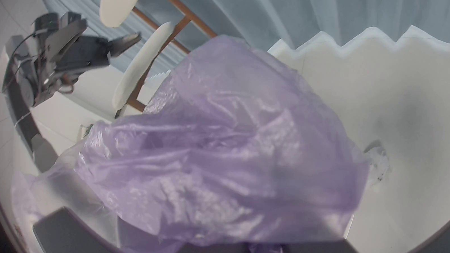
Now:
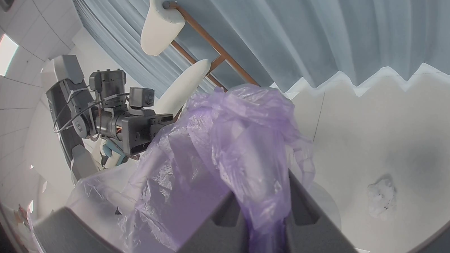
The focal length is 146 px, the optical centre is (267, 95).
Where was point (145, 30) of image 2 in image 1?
[103, 0]
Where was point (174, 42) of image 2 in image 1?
[135, 9]
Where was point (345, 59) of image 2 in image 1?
[328, 18]
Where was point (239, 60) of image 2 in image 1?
[208, 23]
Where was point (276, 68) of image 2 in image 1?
[250, 28]
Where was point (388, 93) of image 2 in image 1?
[375, 55]
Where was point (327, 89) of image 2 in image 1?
[307, 51]
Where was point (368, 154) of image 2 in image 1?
[355, 120]
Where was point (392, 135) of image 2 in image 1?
[380, 100]
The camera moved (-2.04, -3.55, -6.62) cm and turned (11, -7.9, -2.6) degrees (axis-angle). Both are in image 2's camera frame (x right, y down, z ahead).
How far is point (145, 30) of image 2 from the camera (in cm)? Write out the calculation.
In image 1: (103, 0)
Lens distortion: too large to triangulate
Depth by eye ≈ 57.8 cm
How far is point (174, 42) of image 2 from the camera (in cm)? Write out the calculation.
In image 1: (135, 9)
Lens distortion: too large to triangulate
Depth by eye ≈ 70.7 cm
